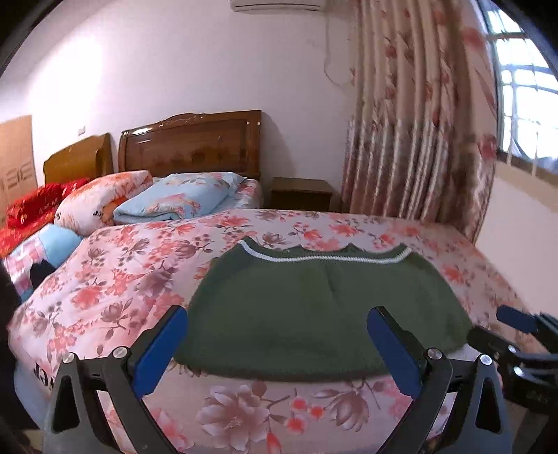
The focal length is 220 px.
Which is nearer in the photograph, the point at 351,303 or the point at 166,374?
the point at 166,374

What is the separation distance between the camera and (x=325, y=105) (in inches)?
58.49

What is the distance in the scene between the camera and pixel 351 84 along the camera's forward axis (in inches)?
53.30

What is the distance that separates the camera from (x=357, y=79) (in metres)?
1.11

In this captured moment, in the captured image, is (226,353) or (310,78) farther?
(310,78)

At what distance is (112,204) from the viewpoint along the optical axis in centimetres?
91.2

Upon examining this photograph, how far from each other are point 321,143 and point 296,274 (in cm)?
164.5

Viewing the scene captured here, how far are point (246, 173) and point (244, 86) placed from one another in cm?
78.0

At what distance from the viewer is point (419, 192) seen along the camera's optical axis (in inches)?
24.94

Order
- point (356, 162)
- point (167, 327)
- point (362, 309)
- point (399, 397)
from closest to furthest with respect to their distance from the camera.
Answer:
point (167, 327) < point (399, 397) < point (362, 309) < point (356, 162)

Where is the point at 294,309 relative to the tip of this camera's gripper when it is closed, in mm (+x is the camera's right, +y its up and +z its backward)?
(22, -49, -129)

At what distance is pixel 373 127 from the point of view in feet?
3.52

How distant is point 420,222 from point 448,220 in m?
0.17

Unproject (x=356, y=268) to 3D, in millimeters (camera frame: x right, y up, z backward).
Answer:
(128, -41, -329)

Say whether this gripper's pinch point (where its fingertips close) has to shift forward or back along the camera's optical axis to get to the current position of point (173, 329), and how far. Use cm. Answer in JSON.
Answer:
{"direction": "back", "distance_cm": 4.1}

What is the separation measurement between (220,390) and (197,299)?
12.0cm

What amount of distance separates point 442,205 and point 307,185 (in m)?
1.15

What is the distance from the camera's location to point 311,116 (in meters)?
1.54

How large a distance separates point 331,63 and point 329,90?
277mm

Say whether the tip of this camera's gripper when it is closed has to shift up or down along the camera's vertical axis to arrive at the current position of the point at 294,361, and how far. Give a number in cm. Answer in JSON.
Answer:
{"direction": "down", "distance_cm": 9.3}

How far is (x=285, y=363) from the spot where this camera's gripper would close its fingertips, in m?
0.12

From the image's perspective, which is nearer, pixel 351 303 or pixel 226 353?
pixel 226 353

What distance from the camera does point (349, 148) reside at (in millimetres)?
1475

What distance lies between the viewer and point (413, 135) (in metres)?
0.64

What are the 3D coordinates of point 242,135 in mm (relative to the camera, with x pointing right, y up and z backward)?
(-280, 882, -1586)

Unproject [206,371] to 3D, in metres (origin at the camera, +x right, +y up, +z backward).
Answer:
(-0.082, -0.150, -0.207)

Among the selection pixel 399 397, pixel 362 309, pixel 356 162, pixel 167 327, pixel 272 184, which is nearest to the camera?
pixel 167 327
